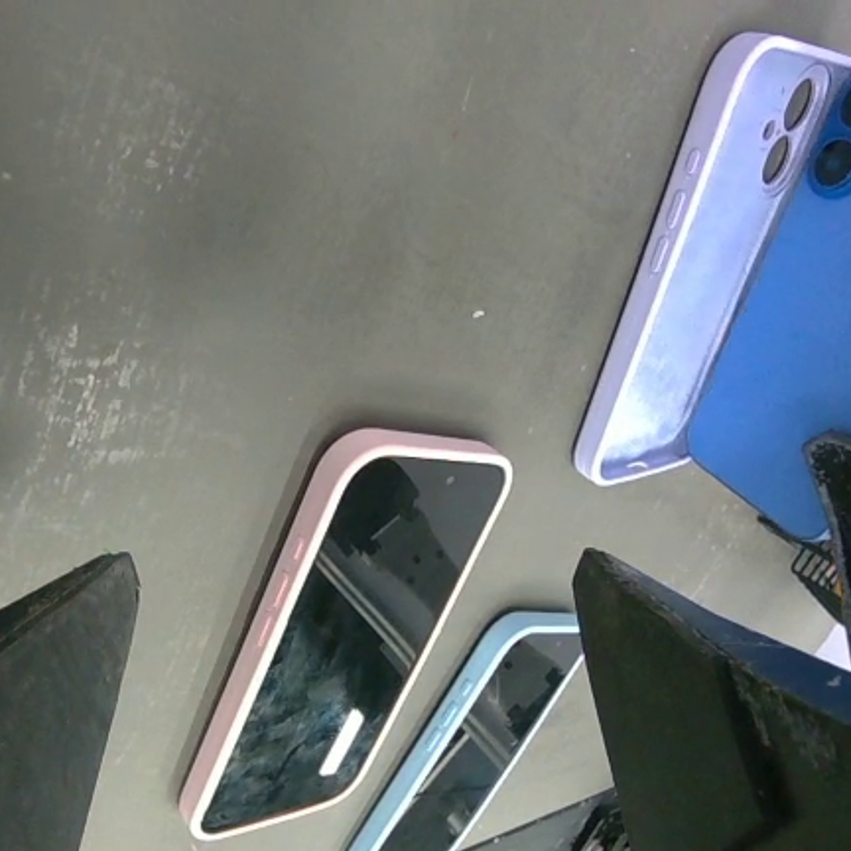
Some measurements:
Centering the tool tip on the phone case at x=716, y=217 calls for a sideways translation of 12.3 centimeters to the right.
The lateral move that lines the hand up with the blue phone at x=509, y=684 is 6.9 centimeters to the right.
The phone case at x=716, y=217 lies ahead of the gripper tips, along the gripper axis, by 15.3 centimeters.
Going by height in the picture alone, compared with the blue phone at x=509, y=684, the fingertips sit higher.
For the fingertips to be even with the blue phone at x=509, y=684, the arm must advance 6.4 centimeters.
